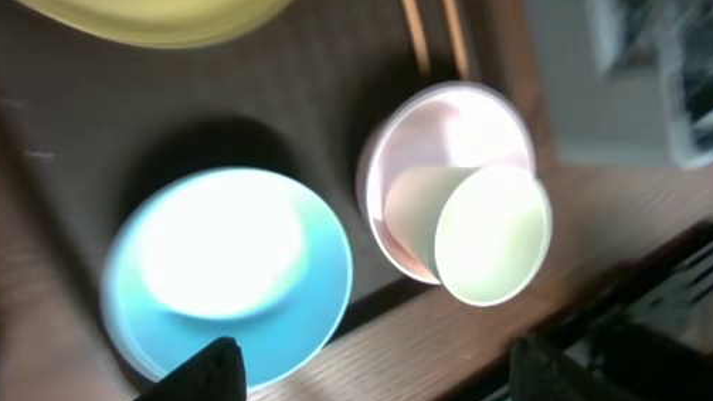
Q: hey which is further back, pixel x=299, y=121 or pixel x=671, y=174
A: pixel x=671, y=174
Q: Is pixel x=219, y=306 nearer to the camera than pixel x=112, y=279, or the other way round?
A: pixel x=112, y=279
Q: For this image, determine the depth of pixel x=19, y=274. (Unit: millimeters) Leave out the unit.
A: 238
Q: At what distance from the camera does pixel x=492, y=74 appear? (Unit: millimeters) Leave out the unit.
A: 327
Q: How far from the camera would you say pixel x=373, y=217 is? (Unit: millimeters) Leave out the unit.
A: 264
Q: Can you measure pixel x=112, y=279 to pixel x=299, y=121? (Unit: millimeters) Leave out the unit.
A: 132
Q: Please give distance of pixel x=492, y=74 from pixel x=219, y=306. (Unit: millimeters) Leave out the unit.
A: 242
